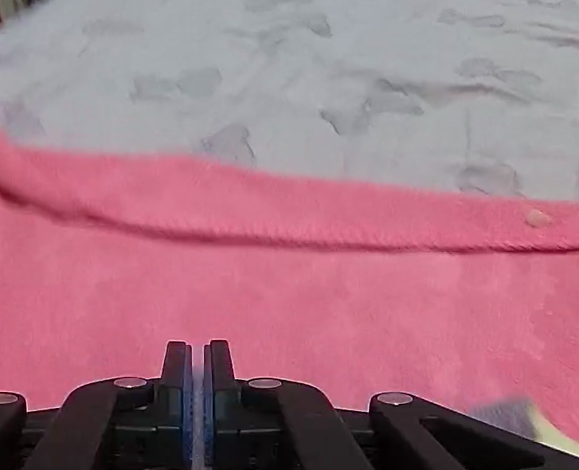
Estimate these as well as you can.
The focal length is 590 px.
Let me know the depth of the point at 124,396. Report lengths in inches. No need to be exact.

4 inches

Let me know the depth of the point at 463,176. Report lengths in inches. No need to be exact.

11 inches

Let me know the depth of the point at 317,53. Report lengths in inches. No need to be exact.

14 inches

Let me know the depth of the point at 115,424. Report lengths in inches. No need to be exact.

3 inches

Let me know the depth of the point at 232,53. Report lengths in inches. No need to be exact.

14 inches

